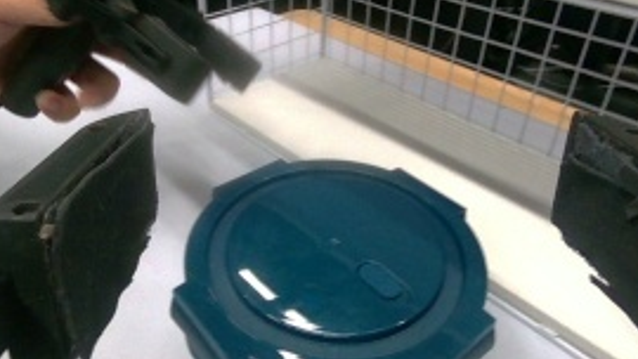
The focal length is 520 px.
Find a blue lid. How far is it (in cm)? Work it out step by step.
Pixel: (331, 298)
Opposite edges: (188, 274), (486, 280)
Size in pixels = sqrt((486 - 188)^2 + (280 - 274)^2) = 298 px
Physical size ≈ 13.9 cm
Depth = focal length * physical size / size in pixels = 520 * 13.9 / 298 = 24.3 cm
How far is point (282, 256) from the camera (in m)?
0.25
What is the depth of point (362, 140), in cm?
43.7
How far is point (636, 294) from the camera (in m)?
0.08
